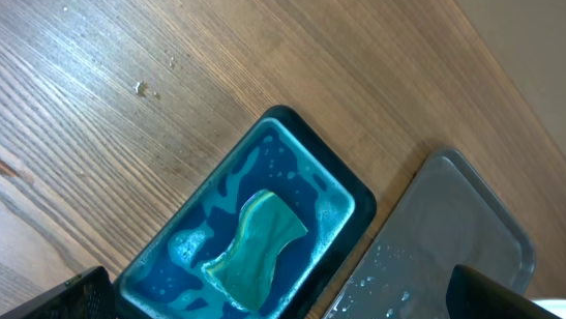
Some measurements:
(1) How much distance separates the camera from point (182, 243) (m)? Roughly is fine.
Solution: 0.36
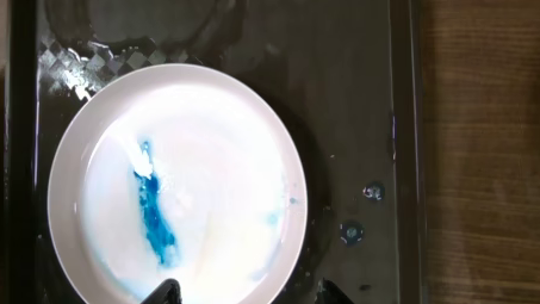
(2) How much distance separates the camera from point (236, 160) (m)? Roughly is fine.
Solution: 0.26
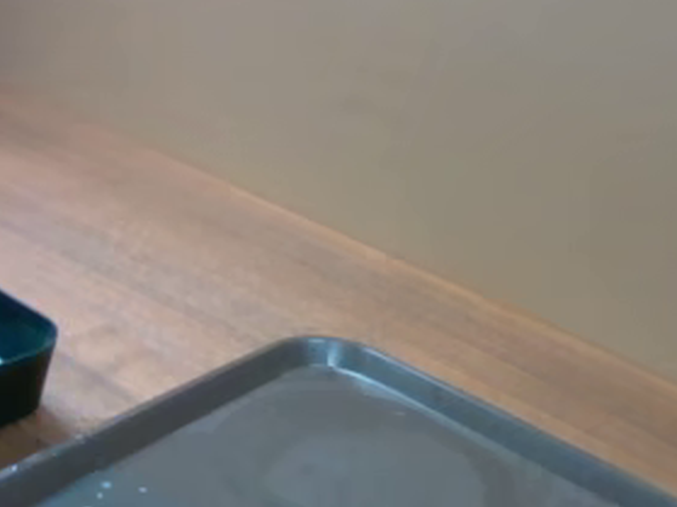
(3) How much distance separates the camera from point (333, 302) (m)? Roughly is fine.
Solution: 0.61
